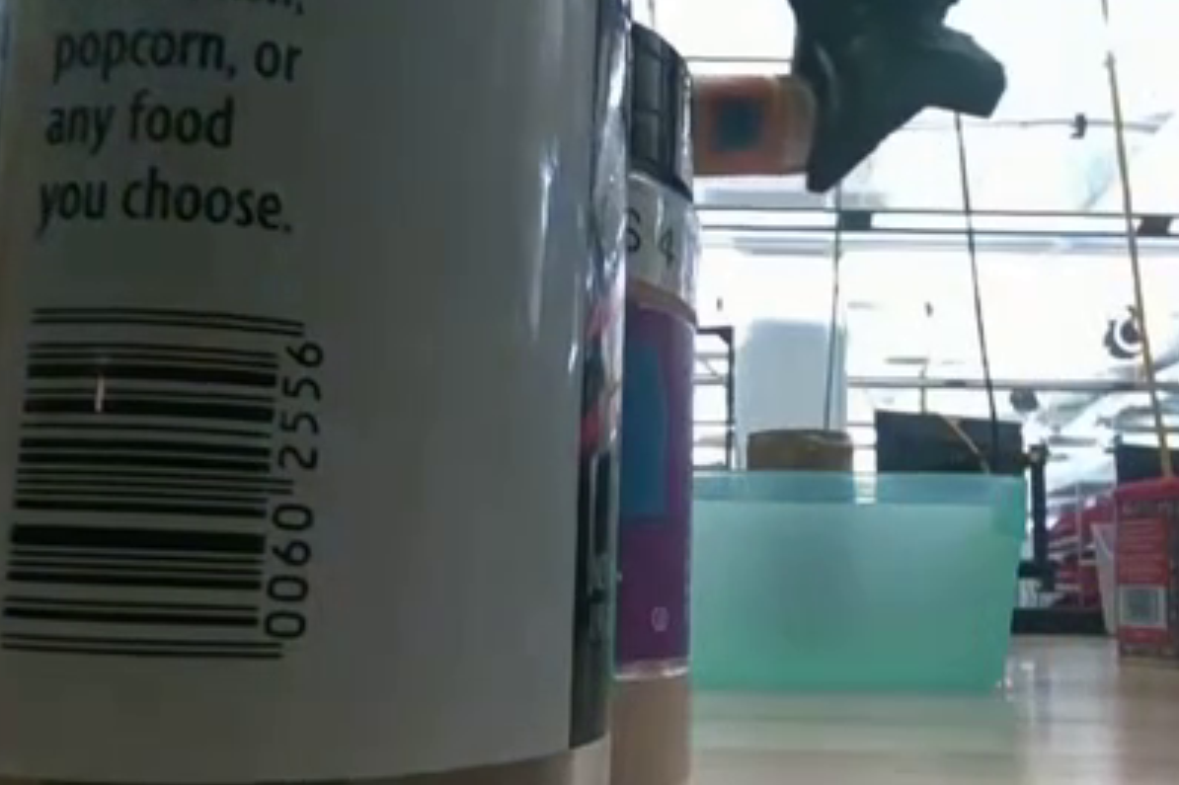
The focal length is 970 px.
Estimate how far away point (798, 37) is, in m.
0.473
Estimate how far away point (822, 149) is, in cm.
45.5
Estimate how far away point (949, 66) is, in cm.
36.4
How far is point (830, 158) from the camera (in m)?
0.460
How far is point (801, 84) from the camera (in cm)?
48.1
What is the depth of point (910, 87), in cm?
36.7
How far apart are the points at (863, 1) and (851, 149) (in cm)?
6.5
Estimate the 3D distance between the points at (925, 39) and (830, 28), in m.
0.118
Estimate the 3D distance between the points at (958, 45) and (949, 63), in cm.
1.1
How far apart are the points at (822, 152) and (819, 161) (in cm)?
0.6
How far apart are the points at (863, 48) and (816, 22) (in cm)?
10.7
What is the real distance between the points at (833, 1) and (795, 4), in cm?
1.9
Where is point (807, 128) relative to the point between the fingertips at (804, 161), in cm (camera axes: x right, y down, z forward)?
0.2, -1.9, 0.7
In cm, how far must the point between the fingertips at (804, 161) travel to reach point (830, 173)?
2.6
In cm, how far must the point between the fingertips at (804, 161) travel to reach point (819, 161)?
3.0
